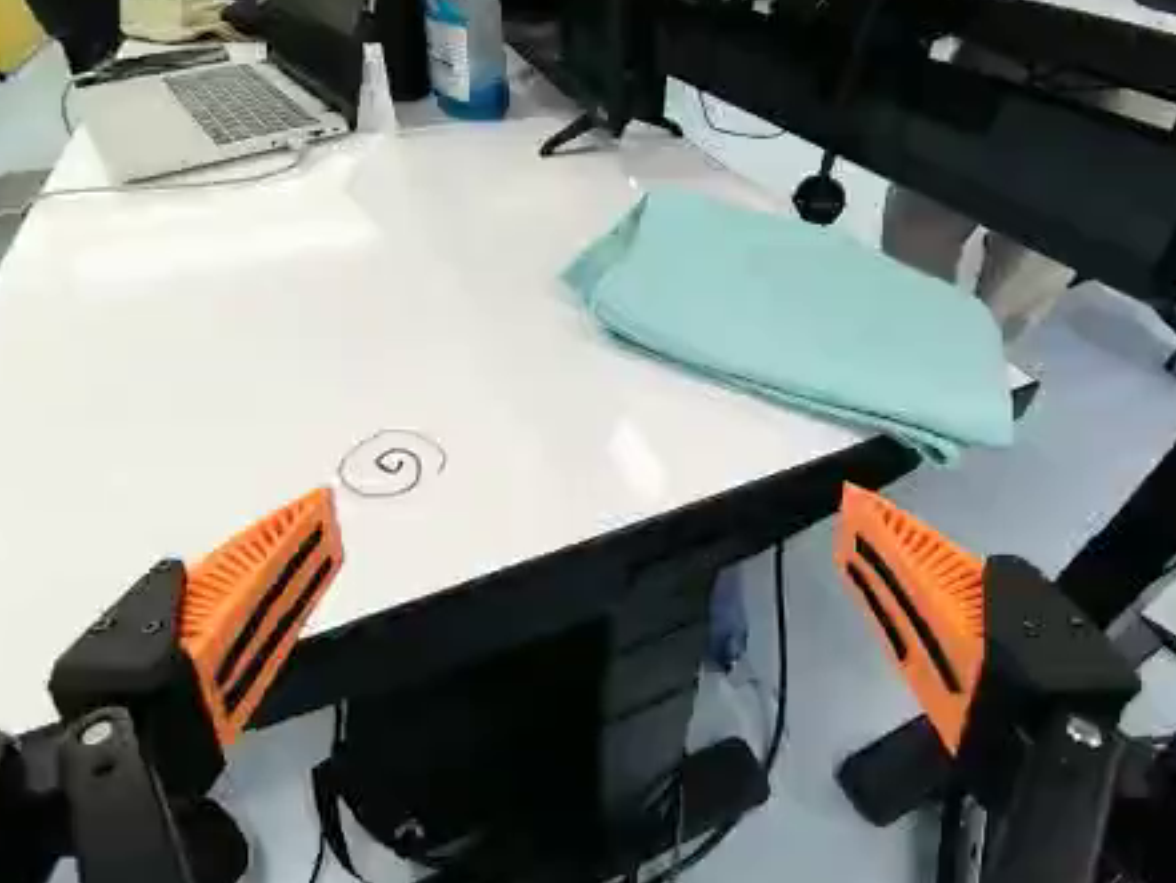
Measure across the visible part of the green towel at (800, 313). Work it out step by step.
True size ≈ 27.8 cm
Opposite edges: (599, 239), (1009, 391)
Apparent size = √((1009 − 599)² + (391 − 239)²) = 437 px
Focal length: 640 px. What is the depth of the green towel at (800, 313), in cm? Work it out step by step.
Distance = focal length × true size / apparent size = 640 × 27.8 / 437 = 40.7 cm
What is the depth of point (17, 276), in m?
0.442
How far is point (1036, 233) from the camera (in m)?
0.493
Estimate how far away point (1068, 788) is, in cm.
9.4
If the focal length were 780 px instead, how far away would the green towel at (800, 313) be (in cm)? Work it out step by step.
Distance = focal length × true size / apparent size = 780 × 27.8 / 437 = 49.6 cm
